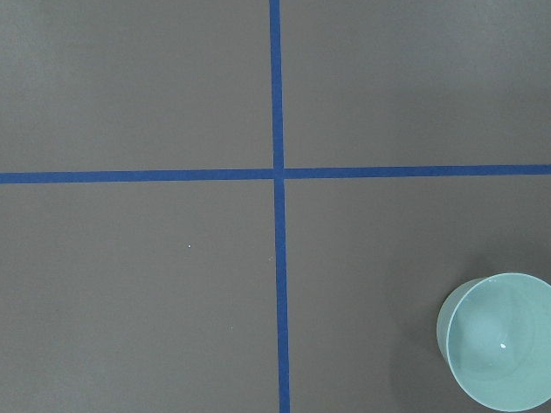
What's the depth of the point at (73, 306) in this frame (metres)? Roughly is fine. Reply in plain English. About 0.38 meters.
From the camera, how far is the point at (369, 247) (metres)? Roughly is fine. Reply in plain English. Maybe 0.40 meters.
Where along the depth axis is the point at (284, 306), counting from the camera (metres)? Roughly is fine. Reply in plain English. 0.39 meters from the camera.
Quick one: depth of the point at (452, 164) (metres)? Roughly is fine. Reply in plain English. About 0.41 meters.
